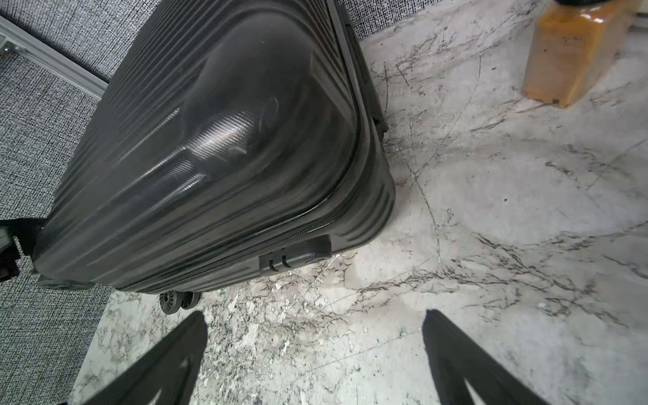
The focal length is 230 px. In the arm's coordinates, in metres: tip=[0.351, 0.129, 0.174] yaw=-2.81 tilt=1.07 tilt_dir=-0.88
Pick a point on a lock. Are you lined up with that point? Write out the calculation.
Lock: pixel (280, 261)
Going straight down, the gripper lands at: (409, 329)
Gap right in the picture ≈ -0.096 m
Gap up in the picture ≈ 0.054 m
Picture right, in the arm's axes = (cos(yaw), sin(yaw)) = (cos(-2.81), sin(-2.81)) = (-0.946, -0.326)
Picture up, in the arm's axes = (-sin(yaw), cos(yaw)) = (0.326, -0.946)
Move = gap right × picture right + gap up × picture up = -0.096 × (-0.946, -0.326) + 0.054 × (0.326, -0.946) = (0.108, -0.020) m
Target = tip + move = (0.351, 0.129) + (0.108, -0.020) = (0.459, 0.109) m
Length of the move = √(0.108² + (-0.020)²) = 0.110 m
Lined up (within 0.02 m)? 0.110 ≥ 0.02, so no
